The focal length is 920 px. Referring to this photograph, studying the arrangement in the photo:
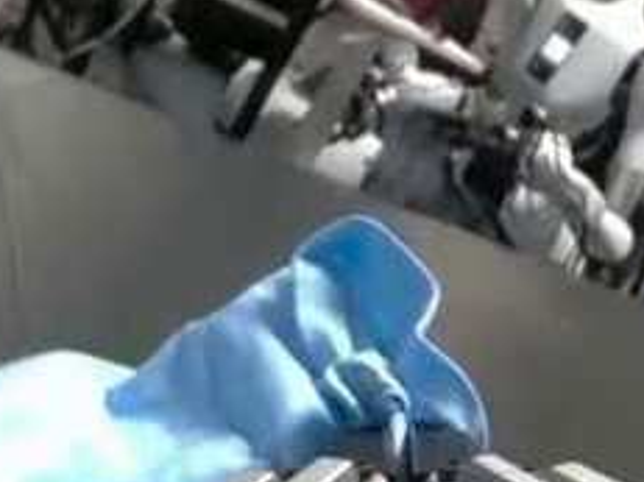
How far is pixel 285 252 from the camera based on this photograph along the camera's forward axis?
513 millimetres

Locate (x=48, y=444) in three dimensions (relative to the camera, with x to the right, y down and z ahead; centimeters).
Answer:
(-8.1, 6.0, 27.7)

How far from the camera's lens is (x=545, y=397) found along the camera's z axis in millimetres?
538

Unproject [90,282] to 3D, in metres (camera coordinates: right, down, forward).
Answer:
(-0.096, 0.017, 0.385)

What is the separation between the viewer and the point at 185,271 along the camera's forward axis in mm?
435

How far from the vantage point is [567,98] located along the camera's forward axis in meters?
1.97

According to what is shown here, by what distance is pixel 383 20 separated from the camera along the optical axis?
1612 mm

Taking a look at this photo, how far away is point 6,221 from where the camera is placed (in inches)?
15.37

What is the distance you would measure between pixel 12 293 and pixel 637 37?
1.82 metres

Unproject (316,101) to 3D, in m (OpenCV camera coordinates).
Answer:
(-0.010, -0.282, 1.856)

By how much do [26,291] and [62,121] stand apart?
172 mm

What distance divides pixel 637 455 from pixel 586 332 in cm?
15.2

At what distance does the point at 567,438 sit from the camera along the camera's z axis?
50.3 centimetres

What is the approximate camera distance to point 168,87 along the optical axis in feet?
11.11

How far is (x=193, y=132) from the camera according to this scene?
0.59 meters
